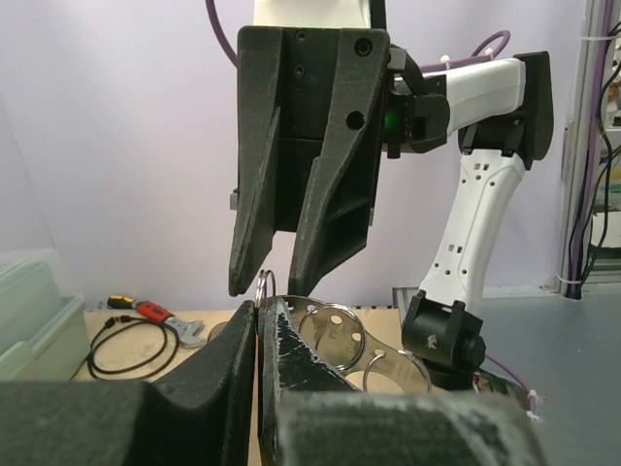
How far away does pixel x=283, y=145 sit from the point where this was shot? 0.207 m
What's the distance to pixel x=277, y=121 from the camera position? 0.182 m
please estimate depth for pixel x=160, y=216 0.838 m
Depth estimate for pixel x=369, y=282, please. 0.837 m
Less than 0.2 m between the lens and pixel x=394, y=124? nope
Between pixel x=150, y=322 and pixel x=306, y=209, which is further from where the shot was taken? pixel x=150, y=322
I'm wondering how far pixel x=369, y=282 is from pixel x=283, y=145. 0.659 m
